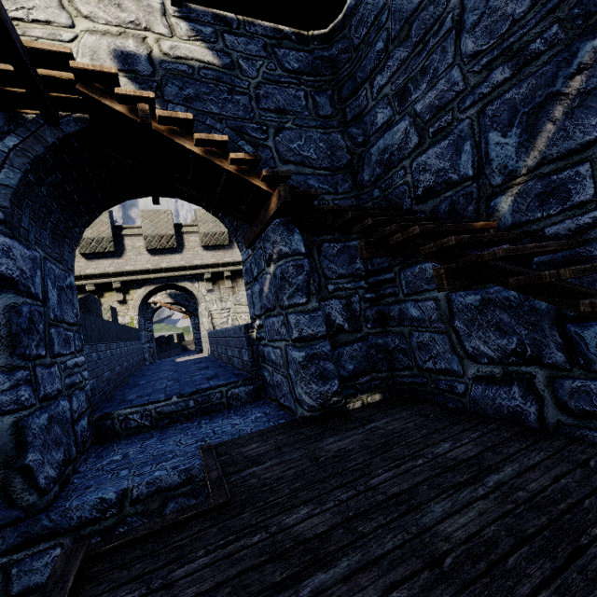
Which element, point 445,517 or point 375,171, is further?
point 375,171

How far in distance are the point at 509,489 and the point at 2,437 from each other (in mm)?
4157

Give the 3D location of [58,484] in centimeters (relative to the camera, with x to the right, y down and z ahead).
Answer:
(-260, 201, 323)

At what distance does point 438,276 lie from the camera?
2.33m

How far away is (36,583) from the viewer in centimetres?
282

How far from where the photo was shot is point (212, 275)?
15.5 meters

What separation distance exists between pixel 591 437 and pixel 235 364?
240 inches

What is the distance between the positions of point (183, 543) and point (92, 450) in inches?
132

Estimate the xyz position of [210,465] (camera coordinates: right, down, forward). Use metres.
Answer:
(-0.95, 1.79, 3.21)

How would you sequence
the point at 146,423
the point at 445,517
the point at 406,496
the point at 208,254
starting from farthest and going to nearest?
the point at 208,254 → the point at 146,423 → the point at 406,496 → the point at 445,517

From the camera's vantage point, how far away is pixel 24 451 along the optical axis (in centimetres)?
276

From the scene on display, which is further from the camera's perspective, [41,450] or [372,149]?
[372,149]

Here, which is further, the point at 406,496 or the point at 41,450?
the point at 41,450

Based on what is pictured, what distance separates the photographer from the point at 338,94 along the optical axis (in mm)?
4785

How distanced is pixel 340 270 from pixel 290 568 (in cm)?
350

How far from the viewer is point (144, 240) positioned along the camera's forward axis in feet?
44.8

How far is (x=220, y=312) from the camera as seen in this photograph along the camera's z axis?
50.6 feet

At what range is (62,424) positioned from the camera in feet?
11.7

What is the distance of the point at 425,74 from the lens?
3.44 meters

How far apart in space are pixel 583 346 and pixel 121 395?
7527mm

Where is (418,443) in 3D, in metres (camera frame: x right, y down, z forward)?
(1.19, 1.44, 2.96)

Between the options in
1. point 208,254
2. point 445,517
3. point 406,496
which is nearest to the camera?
point 445,517

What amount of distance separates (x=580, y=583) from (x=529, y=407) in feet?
5.90
